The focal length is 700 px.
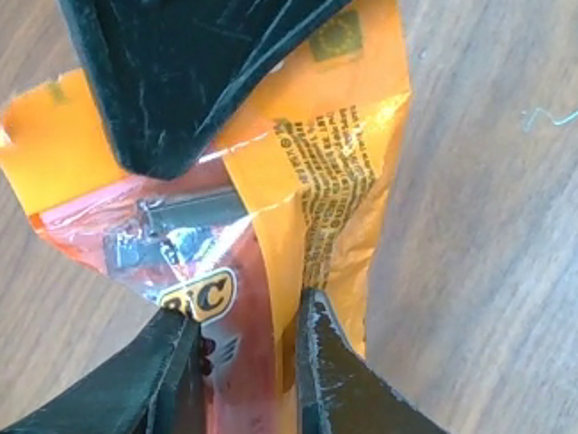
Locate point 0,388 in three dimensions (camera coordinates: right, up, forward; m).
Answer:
(-0.142, -0.084, 0.344)

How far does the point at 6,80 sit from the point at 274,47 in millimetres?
301

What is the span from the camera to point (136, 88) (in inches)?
3.86

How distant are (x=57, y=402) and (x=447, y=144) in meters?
0.260

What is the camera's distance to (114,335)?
1.103ft

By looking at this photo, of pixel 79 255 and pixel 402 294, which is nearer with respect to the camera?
pixel 79 255

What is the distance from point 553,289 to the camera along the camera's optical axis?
0.994 ft

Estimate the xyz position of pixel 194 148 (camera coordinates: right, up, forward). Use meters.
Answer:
(-0.015, 0.011, 0.111)

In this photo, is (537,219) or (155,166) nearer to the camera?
(155,166)

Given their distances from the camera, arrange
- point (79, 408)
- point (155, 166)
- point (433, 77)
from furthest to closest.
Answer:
1. point (433, 77)
2. point (155, 166)
3. point (79, 408)

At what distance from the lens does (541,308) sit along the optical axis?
303 mm

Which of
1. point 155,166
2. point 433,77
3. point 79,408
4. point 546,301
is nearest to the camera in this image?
point 79,408

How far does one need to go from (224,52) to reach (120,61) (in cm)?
1.6

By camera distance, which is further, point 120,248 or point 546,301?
point 546,301

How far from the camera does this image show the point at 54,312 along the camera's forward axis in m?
0.343

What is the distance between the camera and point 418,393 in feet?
1.011

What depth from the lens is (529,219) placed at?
30.8 cm

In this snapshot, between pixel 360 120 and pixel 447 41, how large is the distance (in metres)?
0.217

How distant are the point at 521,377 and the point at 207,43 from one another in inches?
9.84

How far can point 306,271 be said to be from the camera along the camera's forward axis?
0.137 meters

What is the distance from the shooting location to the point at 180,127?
0.106 meters

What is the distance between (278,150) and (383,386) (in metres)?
0.048

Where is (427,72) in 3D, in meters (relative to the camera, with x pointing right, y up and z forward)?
(0.065, 0.068, 0.324)
